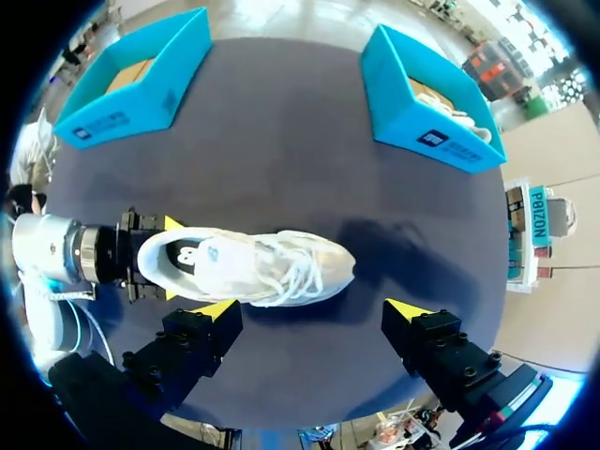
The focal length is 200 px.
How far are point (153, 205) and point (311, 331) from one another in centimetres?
34.9

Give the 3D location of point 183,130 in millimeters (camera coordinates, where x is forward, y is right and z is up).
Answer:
(275, -243, 187)

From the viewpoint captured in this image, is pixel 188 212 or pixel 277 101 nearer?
pixel 188 212

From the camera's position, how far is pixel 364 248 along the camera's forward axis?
0.333 meters

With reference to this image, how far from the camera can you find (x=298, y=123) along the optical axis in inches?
12.77

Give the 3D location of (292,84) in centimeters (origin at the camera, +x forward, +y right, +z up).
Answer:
(32.9, -4.4, 30.4)

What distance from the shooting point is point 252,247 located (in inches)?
7.91

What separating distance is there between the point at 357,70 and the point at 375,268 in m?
0.475

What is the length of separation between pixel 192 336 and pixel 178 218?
0.273 m

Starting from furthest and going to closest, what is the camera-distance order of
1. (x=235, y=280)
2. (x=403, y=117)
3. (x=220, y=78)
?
(x=220, y=78) → (x=403, y=117) → (x=235, y=280)

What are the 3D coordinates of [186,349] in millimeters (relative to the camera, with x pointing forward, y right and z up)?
(53, -48, -45)

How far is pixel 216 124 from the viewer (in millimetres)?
290

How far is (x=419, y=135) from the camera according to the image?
310mm

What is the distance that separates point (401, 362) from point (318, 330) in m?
0.230

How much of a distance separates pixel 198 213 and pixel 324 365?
343 millimetres

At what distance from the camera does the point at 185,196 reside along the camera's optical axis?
27.2cm

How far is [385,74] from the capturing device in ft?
0.905

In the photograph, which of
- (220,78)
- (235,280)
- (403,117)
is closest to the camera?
(235,280)

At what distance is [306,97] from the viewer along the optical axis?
0.332 m

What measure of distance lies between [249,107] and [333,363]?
0.503m

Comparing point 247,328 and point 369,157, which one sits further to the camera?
point 369,157

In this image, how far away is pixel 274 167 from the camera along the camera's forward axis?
30.9cm

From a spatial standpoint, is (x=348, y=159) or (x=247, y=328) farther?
(x=348, y=159)
